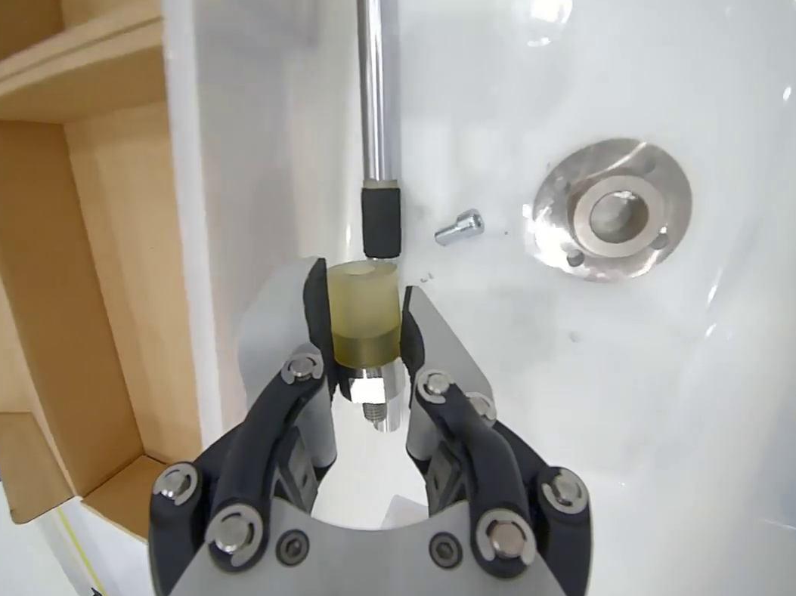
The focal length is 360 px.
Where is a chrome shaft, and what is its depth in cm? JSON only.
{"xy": [372, 78], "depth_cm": 15.8}
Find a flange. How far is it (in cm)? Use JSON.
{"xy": [611, 211], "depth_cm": 14.5}
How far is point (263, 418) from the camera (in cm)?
8.1
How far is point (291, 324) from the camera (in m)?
0.108
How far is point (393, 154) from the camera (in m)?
0.175
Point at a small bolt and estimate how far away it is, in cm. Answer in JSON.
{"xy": [459, 226], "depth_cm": 17.2}
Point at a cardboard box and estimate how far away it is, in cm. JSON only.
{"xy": [32, 230], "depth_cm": 25.6}
